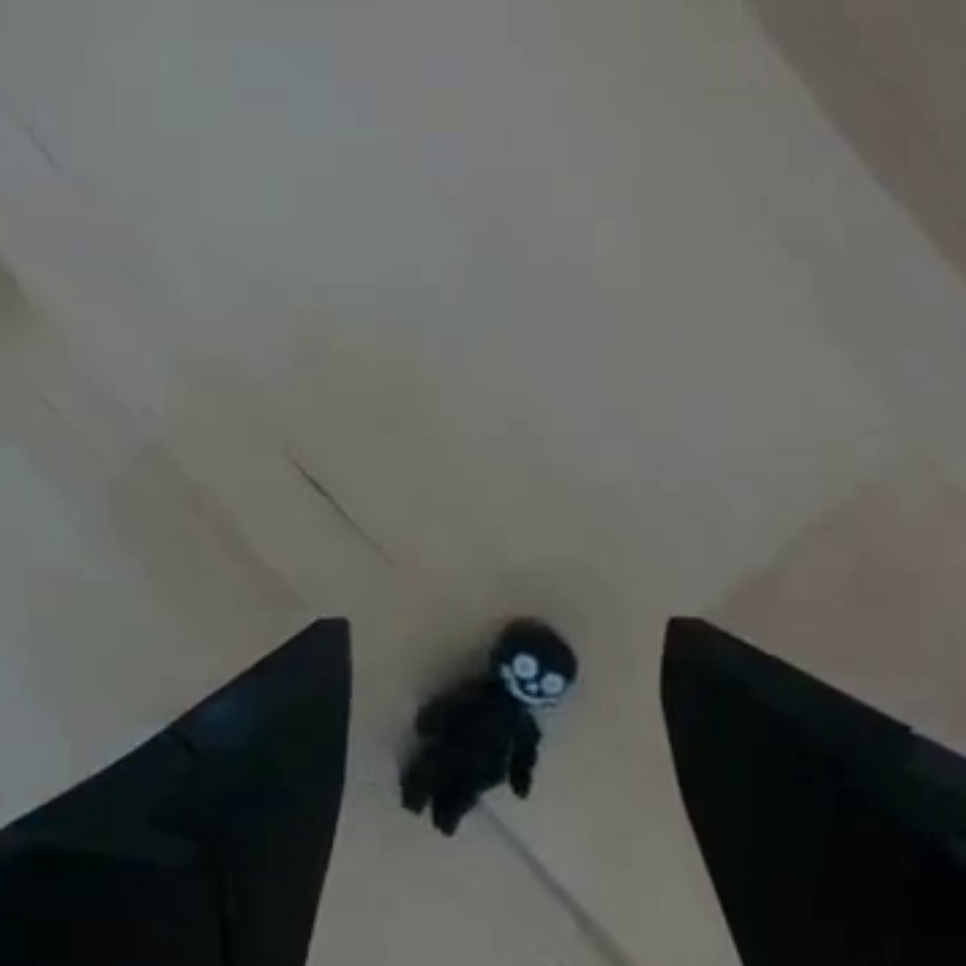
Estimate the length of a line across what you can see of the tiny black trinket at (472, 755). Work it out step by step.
Physical span: about 3.6 cm
Endpoints: (441, 831), (529, 617)
Apparent span = sqrt((529 - 441)^2 + (831 - 617)^2) = 231 px
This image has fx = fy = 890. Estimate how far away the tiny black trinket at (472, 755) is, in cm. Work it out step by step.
Depth = focal length * physical span / apparent span = 890 * 3.6 / 231 = 13.9 cm
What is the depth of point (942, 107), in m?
0.136
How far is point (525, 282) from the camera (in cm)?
13.6
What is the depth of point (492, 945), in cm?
14.8
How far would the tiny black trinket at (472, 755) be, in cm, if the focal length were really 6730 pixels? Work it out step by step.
Depth = focal length * physical span / apparent span = 6730 * 3.6 / 231 = 104.9 cm
